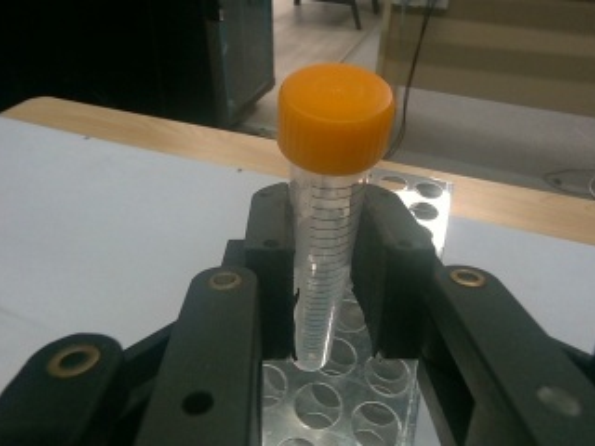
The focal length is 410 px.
how far away is the metal tube rack @ (346, 398) from the camera in this shot
Give it in inches. Digits only.
6.4
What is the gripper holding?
It is holding a clear plastic tube with an orange lid.
Is the point at (352, 417) further away from the camera than the point at (419, 127)? (Y/N)
N
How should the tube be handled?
Grip gently and keep it upright.
Between the point at (370, 426) and the point at (2, 350), which is at greater depth?
point at (2, 350)
Along the viewing direction, how far away is the point at (110, 183) (inches)? Digits only.
15.8
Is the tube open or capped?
The tube is capped.
